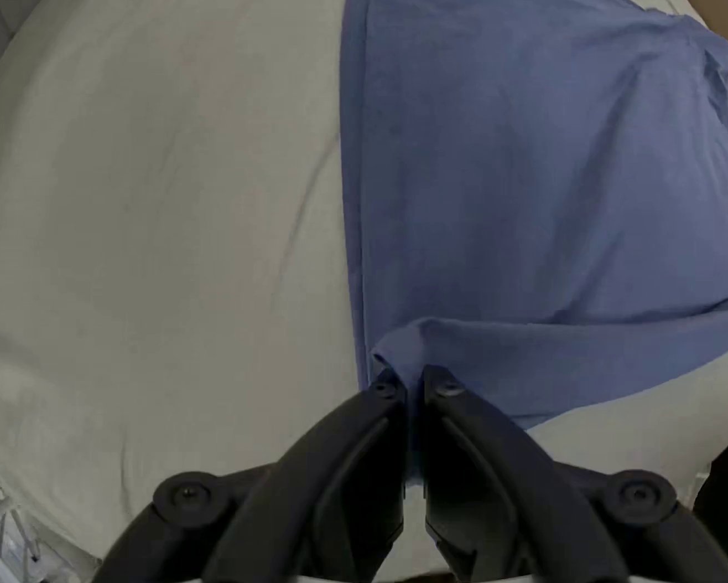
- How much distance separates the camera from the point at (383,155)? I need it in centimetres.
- 14.0 centimetres
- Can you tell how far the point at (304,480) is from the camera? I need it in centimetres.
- 6.0 centimetres
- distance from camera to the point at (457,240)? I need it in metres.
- 0.146 metres
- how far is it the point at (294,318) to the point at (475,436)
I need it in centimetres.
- 8.6 centimetres
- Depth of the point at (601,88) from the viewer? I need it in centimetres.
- 13.4 centimetres
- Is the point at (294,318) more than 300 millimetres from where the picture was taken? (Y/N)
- N
